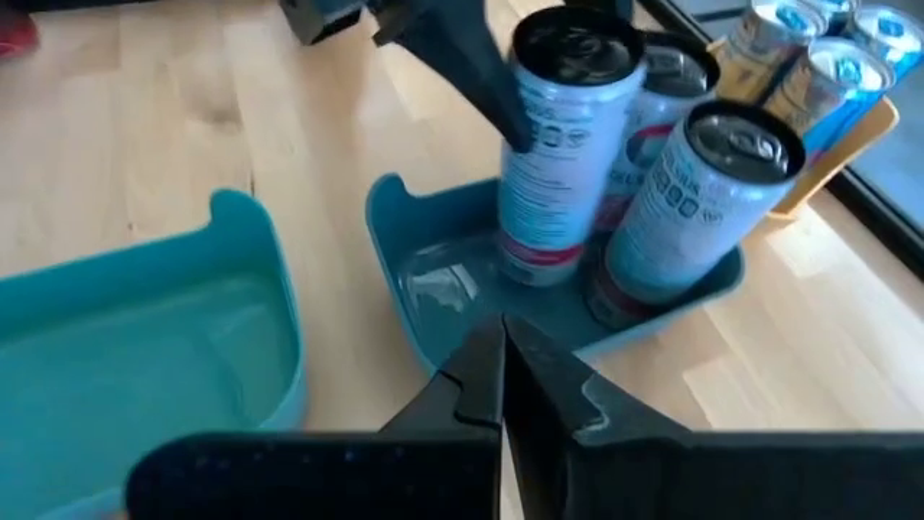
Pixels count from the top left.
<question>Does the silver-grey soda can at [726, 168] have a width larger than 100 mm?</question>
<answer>no</answer>
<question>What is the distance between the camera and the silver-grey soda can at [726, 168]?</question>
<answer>200 mm</answer>
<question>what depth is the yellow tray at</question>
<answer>351 mm</answer>
